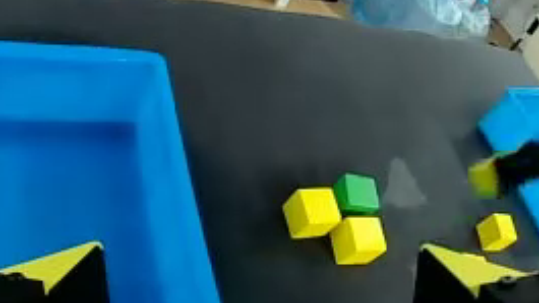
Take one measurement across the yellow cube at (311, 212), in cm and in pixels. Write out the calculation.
Actual size ≈ 4.1 cm
Opposite edges: (286, 215), (338, 210)
Size in pixels = √((338 − 286)² + (215 − 210)²) = 52 px
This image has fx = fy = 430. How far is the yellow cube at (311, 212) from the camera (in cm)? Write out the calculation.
Depth = focal length × actual size ÷ size in pixels = 430 × 4.1 ÷ 52 = 33.9 cm
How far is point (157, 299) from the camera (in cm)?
24.9
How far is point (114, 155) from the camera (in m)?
0.307
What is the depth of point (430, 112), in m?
0.519
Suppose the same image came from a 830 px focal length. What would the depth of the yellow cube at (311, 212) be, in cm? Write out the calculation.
Depth = focal length × actual size ÷ size in pixels = 830 × 4.1 ÷ 52 = 65.4 cm
